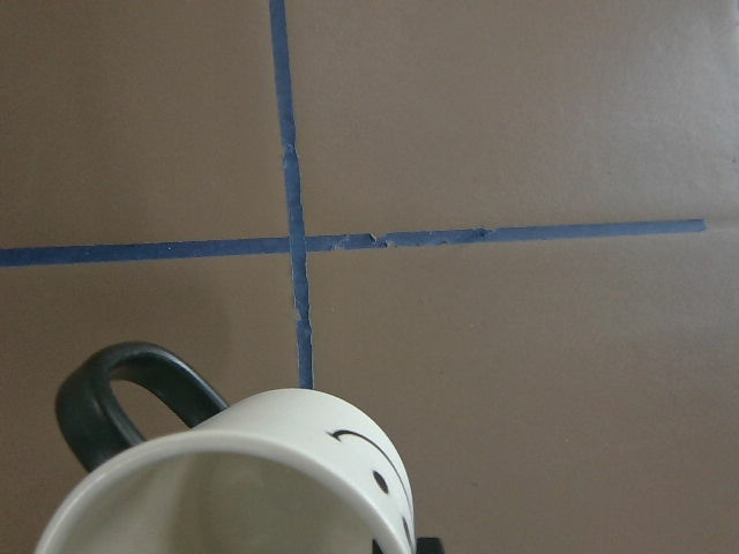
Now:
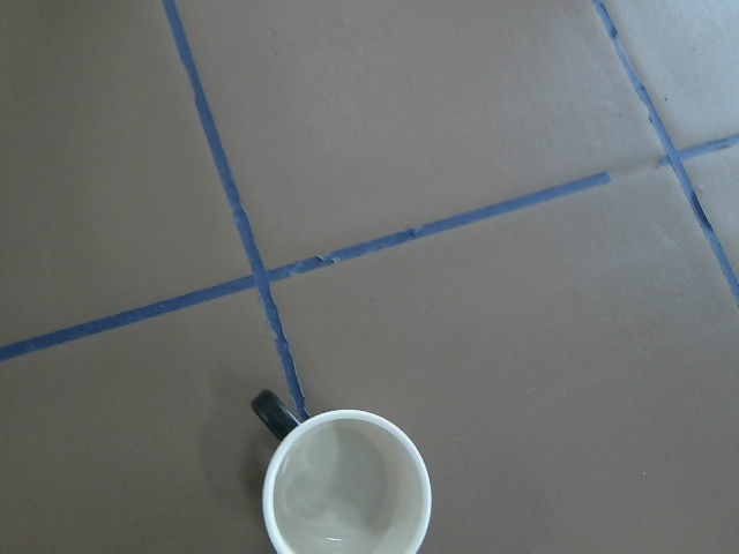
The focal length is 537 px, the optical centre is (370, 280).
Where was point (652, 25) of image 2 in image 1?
out of view
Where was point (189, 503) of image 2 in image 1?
out of view
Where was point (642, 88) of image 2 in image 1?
out of view
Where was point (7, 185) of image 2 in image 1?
out of view
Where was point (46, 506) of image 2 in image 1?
out of view
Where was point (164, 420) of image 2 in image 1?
out of view
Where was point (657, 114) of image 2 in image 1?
out of view
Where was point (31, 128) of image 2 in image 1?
out of view
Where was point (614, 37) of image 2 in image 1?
out of view
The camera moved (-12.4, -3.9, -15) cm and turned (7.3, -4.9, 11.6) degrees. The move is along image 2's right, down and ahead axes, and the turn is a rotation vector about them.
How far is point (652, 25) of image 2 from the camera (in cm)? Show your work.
Same point in image 1: out of view, so can't triangulate
Depth ~ 55.3 cm
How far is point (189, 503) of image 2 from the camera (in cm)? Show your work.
Same point in image 1: out of view, so can't triangulate
Depth ~ 38.5 cm
